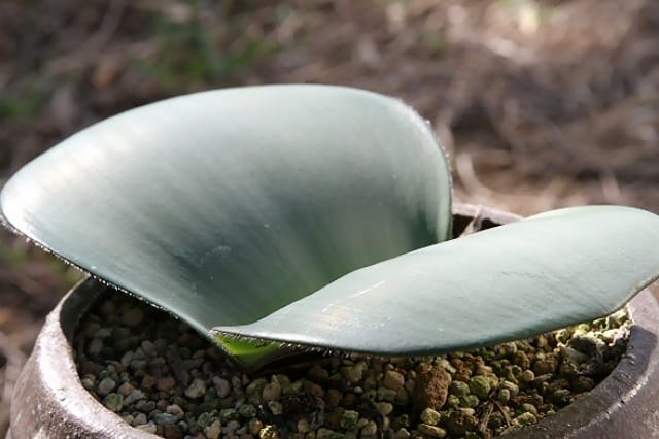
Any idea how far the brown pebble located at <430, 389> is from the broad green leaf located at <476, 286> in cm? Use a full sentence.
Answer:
A string stretched from the brown pebble located at <430, 389> to the broad green leaf located at <476, 286> would measure 6.2 cm.
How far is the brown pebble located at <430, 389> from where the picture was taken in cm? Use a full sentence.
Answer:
From the lens, the brown pebble located at <430, 389> is about 29.8 cm away.
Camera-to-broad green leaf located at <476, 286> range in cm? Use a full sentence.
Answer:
The estimated depth of the broad green leaf located at <476, 286> from the camera is 24.1 cm.
